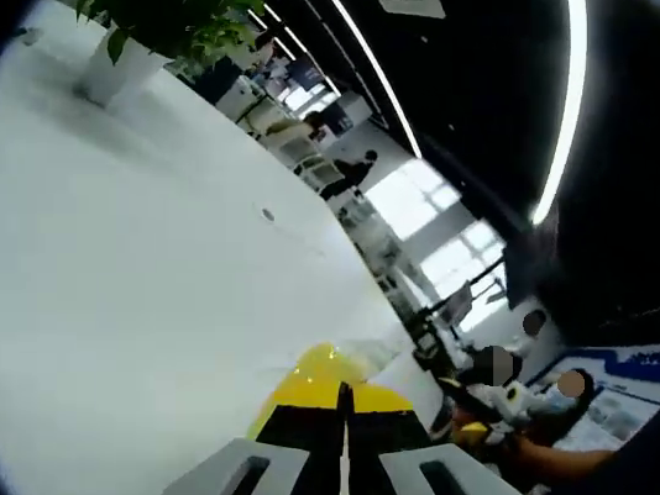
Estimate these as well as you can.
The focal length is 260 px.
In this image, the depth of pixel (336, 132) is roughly 3.55 metres.
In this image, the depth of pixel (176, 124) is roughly 0.46 metres.
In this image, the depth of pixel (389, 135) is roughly 5.67 metres.
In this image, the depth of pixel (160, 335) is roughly 0.19 metres.
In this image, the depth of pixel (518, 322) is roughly 3.27 metres.
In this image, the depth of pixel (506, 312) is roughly 3.42 metres.
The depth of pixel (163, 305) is 0.21 metres.
